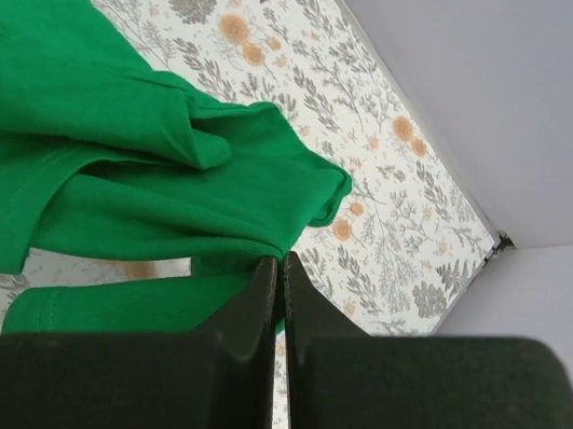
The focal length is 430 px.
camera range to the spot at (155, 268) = 44.6 cm
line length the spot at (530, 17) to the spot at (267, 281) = 53.8 cm
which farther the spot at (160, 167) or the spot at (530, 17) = the spot at (530, 17)
